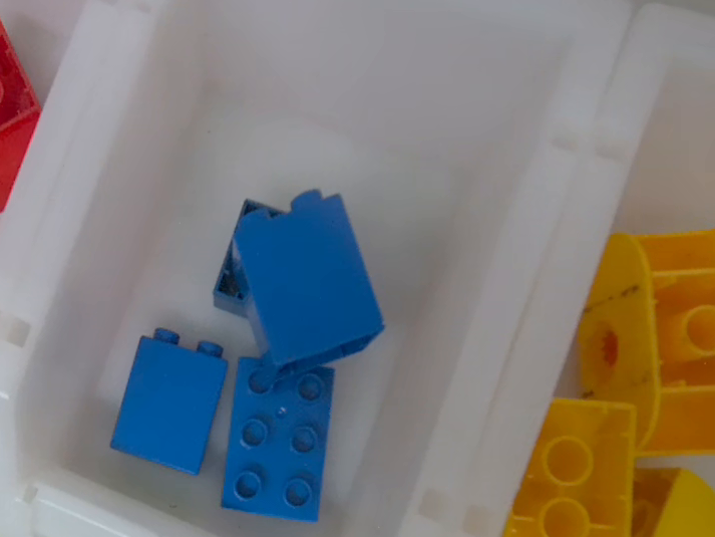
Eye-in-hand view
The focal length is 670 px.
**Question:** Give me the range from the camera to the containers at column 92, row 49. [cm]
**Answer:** about 18 cm

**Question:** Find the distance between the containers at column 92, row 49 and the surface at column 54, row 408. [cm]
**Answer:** about 9 cm

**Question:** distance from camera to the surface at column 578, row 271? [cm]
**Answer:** about 18 cm

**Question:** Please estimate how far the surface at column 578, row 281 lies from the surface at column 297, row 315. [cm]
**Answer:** about 7 cm

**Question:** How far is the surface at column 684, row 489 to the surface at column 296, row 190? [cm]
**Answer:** about 15 cm

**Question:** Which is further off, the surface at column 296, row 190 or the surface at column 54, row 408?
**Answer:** the surface at column 296, row 190

